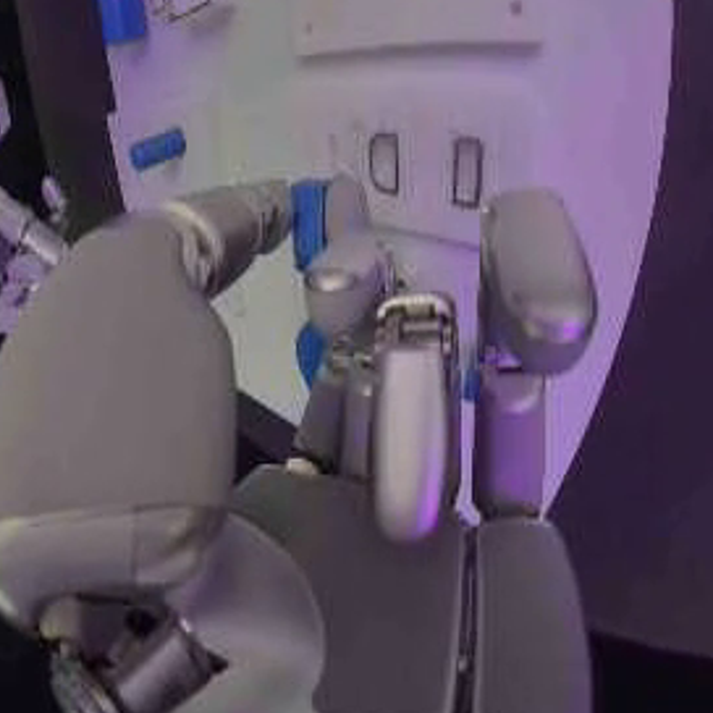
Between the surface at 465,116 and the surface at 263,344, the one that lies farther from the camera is the surface at 263,344.
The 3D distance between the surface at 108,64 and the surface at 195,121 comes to 14.0 centimeters.
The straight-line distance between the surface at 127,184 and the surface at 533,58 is 31.7 centimeters.
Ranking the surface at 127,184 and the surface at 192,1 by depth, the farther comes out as the surface at 127,184.
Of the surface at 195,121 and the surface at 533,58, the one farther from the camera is the surface at 195,121.
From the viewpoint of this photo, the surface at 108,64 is 21.8 centimeters away.
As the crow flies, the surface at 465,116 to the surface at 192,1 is 15.1 centimeters.
